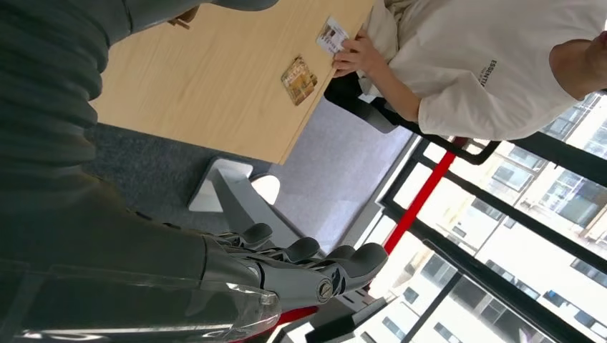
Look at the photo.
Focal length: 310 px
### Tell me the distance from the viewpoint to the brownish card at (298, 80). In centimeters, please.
60.0 centimeters

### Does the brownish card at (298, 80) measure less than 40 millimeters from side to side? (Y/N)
N

